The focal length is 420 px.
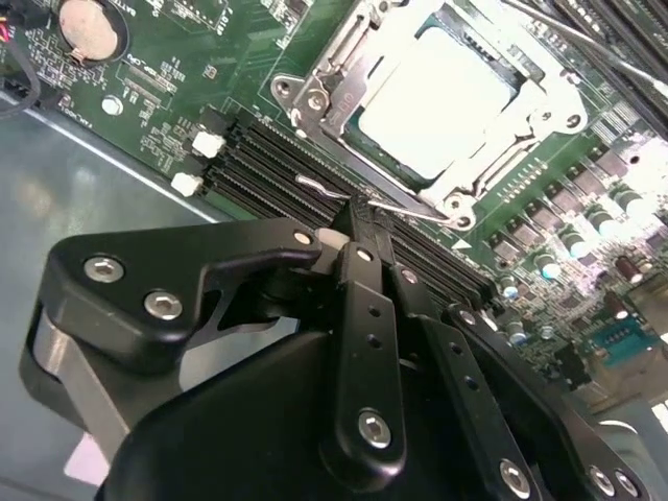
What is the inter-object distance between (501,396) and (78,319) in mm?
91

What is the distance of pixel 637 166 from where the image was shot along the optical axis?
16.2 cm

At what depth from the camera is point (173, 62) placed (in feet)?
0.500

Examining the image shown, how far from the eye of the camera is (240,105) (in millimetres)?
160

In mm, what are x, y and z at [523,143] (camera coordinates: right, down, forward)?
(72, -40, 156)

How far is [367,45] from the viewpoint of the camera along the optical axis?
0.453 feet

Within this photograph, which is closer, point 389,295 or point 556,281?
point 389,295

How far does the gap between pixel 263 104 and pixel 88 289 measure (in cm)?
11.4

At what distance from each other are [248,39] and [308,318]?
0.336 ft

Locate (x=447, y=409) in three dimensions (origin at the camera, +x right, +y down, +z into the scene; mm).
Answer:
(22, 30, 77)

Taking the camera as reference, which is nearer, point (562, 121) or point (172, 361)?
point (172, 361)

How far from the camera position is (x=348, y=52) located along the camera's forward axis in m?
0.141

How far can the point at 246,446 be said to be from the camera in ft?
0.192

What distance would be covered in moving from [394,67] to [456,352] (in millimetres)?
98

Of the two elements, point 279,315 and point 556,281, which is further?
point 556,281

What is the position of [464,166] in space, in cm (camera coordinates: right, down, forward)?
(5.2, -3.2, 16.0)

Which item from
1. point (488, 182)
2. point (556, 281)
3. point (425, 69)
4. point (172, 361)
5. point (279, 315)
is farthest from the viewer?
point (556, 281)

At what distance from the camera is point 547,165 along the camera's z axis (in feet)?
0.538

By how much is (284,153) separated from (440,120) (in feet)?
0.202

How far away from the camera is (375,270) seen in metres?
0.115

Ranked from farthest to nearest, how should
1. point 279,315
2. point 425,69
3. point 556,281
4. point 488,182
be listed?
point 556,281 → point 488,182 → point 425,69 → point 279,315

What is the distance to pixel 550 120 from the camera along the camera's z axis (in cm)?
14.9

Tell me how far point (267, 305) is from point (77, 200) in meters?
0.121
